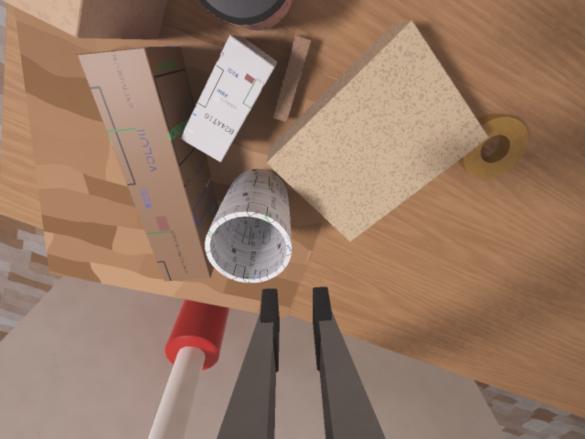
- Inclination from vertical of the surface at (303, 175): 90°
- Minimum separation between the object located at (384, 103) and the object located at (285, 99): 0.9 cm
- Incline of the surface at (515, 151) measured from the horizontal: 0°
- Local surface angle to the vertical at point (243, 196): 1°
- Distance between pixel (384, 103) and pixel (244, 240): 20.8 cm
